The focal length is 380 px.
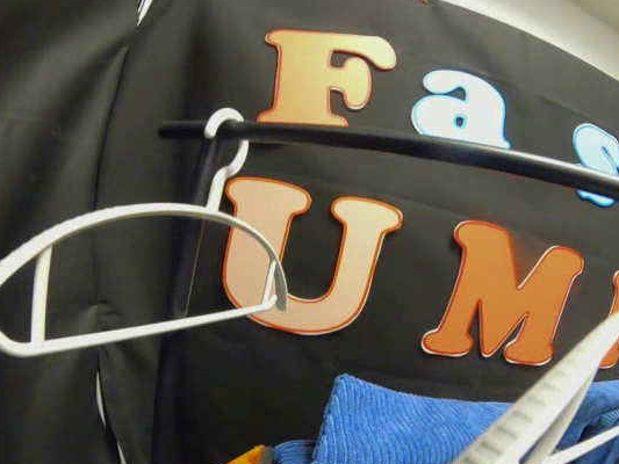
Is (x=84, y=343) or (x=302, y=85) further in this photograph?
(x=302, y=85)

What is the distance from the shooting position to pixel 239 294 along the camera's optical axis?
0.704 meters

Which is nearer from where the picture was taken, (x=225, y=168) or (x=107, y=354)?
(x=225, y=168)

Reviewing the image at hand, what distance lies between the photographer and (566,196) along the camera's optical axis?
687 millimetres

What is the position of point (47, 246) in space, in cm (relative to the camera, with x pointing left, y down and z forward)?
(12.2, 0.4, 14.2)

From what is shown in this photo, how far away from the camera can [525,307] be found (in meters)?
0.679

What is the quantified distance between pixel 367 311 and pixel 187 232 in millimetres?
488

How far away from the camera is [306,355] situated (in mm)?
699

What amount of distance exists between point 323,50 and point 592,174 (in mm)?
676

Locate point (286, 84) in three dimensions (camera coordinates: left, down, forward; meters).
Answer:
(0.042, -0.345, 0.705)

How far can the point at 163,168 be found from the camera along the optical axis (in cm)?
71.3

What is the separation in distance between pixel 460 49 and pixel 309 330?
2.613 ft

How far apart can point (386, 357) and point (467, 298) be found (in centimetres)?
21.1

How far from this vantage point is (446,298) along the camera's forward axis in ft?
2.242

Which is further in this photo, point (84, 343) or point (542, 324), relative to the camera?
point (542, 324)

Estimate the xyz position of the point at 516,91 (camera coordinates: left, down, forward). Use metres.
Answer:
(-0.484, -0.387, 0.715)

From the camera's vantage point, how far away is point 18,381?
463 millimetres

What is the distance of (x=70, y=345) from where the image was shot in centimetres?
15.9

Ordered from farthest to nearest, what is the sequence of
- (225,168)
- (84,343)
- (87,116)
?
(87,116), (225,168), (84,343)

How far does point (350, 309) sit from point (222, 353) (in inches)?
11.28

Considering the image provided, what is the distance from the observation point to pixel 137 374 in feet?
2.382

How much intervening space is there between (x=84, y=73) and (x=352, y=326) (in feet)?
2.576

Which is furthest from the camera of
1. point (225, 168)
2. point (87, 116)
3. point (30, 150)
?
point (87, 116)
